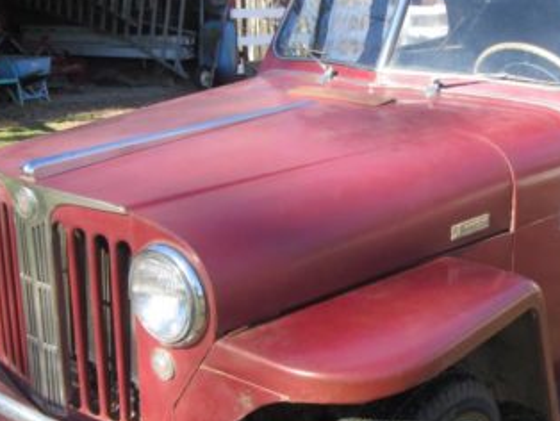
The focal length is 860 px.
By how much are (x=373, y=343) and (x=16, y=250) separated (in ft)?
3.70

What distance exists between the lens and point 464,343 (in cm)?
201

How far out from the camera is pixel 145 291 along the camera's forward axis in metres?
2.05

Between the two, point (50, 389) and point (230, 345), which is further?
point (50, 389)

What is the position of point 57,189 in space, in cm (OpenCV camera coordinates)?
(-58, -5, 227)

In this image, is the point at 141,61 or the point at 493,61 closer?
the point at 493,61

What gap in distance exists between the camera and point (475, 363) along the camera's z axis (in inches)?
99.2

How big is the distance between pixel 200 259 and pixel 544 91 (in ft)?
5.38

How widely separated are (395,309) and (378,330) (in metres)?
0.13

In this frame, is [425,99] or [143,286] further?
[425,99]

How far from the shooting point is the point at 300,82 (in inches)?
141

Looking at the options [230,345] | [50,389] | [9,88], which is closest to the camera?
[230,345]

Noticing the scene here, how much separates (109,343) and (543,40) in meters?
1.89

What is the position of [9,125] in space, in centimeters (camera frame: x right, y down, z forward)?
(-297, -92, 963)

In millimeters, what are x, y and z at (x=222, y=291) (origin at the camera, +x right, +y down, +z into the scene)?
(-132, 186, 1964)

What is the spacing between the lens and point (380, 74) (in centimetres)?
338

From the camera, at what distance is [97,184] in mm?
2264

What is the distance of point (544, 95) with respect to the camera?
9.97ft

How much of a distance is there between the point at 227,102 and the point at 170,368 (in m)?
1.46

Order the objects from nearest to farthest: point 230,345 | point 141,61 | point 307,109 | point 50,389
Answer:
1. point 230,345
2. point 50,389
3. point 307,109
4. point 141,61

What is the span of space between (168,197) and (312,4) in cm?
195

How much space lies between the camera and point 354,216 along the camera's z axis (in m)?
2.27

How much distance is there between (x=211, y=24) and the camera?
44.6 ft
